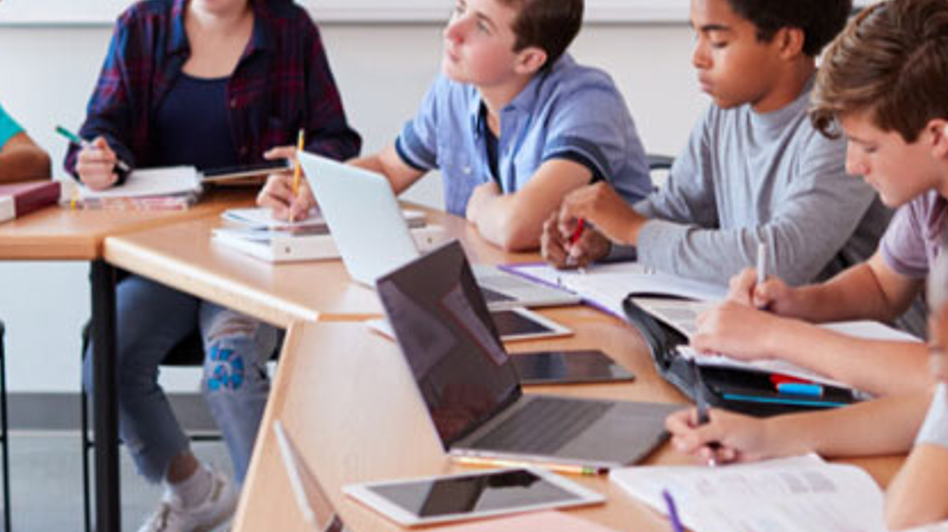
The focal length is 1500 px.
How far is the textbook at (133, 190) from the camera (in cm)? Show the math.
Endpoints: (63, 188), (203, 188)
Physical size ≈ 27.0 cm
Size in pixels = 203 - 63 = 140 px
Distance from the camera = focal length · physical size / size in pixels = 1500 · 27.0 / 140 = 289.3 cm
